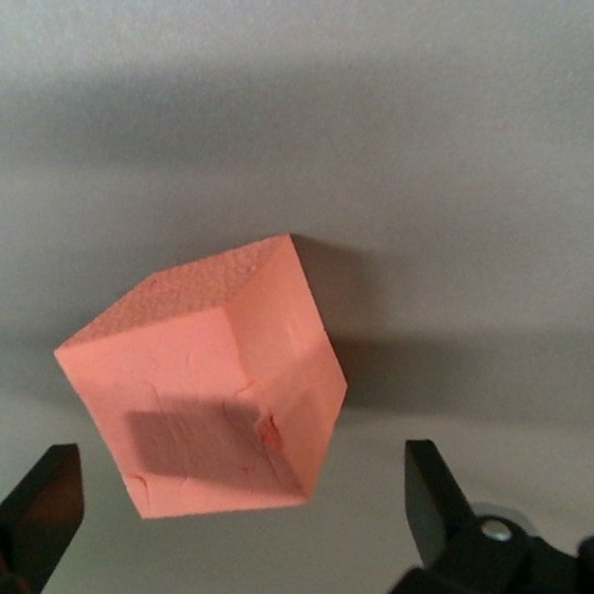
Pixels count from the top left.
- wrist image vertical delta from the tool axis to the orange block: 0.03 m up
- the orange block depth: 0.14 m
